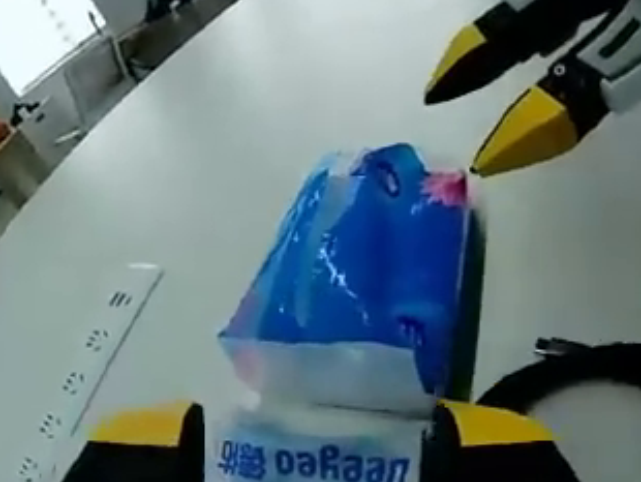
Query: Which side of the white power strip, right or left from the camera's view, is nearer to the blue plastic pack for a hand to reach in?
A: right
B: left
Result: A: right
Query: Which side of the blue plastic pack would I tap, right or left as seen in the image, to move it farther from the white power strip?
A: right
B: left
Result: B: left
